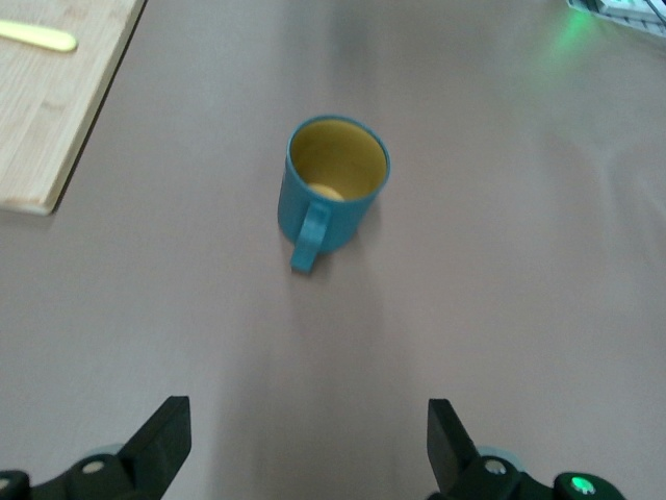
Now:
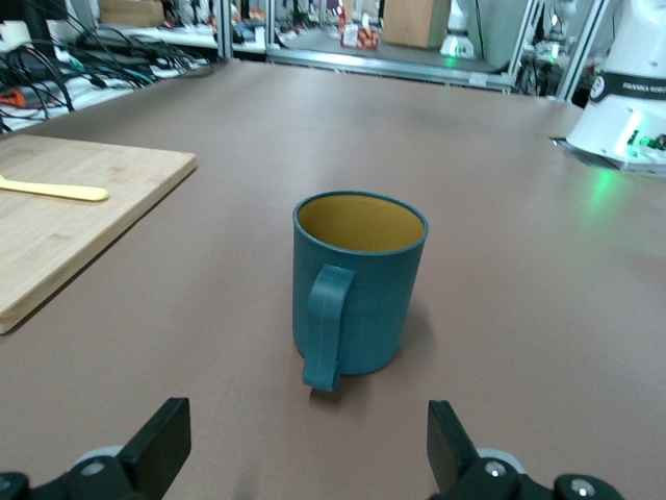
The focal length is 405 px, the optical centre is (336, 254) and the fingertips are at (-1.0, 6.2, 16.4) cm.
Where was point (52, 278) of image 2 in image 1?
[67, 159]
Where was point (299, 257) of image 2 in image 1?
[289, 189]
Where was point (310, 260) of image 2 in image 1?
[299, 195]
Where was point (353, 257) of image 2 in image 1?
[332, 203]
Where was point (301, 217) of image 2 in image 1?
[292, 147]
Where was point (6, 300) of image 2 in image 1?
[42, 187]
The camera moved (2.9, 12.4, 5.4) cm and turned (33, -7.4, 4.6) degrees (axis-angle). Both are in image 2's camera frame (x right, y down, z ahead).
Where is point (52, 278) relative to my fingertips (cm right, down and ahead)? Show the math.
In image 1: (67, 159)
Lens distortion: small
With the camera's turn undone = (67, 159) rotated by (-33, 7.4, -4.6) degrees = (130, 418)
Shift in y = 418 - 278 = 140 px
Pixels from centre = 418 - 254 = 164 px
Depth = (focal length · move down - pixels from centre · move ahead) / shift = (405 · 12.4 - 164 · 5.4) / 140 = (5022 - 885.6) / 140 = 4136.4 / 140 = 29.5 cm
Right of the camera ≈ -20.9 cm
Down from the camera ≈ 1.8 cm
Offset = (right, down, depth) - fingertips = (-20.9, 1.8, 29.5) - (-1.0, 6.2, 16.4) = (-19.9, -4.4, 13.1) cm
Is that point where the fingertips would close? no
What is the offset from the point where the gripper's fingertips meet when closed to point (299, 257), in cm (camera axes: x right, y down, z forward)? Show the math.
In image 1: (289, 189)
Lens distortion: small
With the camera's turn undone = (289, 189) rotated by (-33, 7.4, -4.6) degrees = (346, 435)
Shift in y = 435 - 257 = 178 px
Pixels from centre = 435 - 254 = 181 px
Depth = (focal length · move down - pixels from centre · move ahead) / shift = (405 · 12.4 - 181 · 5.4) / 178 = (5022 - 977.4) / 178 = 4044.6 / 178 = 22.7 cm
Right of the camera = (x - centre x) · depth / focal length = (299 - 336) · 22.7 / 405 = -2.1 cm
Down from the camera = (y - centre y) · depth / focal length = (257 - 254) · 22.7 / 405 = 0.2 cm
Offset = (right, down, depth) - fingertips = (-2.1, 0.2, 22.7) - (-1.0, 6.2, 16.4) = (-1.1, -6.0, 6.3) cm
Is that point where the fingertips would close? no
